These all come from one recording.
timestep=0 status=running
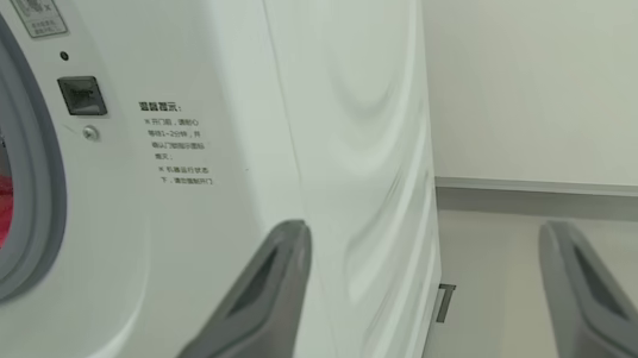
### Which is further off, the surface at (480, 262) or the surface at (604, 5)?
surface at (480, 262)

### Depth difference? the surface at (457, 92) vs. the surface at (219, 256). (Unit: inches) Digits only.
22.8

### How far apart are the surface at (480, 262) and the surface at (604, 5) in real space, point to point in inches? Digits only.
16.1

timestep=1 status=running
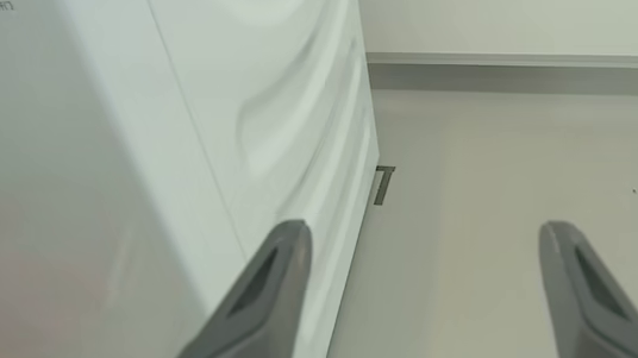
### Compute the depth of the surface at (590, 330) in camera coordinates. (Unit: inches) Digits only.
3.2

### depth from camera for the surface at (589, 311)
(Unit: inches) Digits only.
3.3

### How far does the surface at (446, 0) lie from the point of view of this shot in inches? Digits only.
33.5

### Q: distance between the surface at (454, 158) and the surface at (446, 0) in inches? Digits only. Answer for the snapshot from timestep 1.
8.9

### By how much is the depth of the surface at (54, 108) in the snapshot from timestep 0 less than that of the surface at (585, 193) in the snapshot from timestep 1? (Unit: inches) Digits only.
15.6

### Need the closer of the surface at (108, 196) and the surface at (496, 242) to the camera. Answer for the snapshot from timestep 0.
surface at (108, 196)

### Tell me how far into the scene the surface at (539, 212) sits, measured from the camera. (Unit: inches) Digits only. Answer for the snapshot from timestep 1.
28.2

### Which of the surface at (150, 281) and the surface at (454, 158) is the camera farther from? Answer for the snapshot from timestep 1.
surface at (454, 158)

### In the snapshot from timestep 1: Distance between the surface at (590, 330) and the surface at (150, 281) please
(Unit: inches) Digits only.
11.7

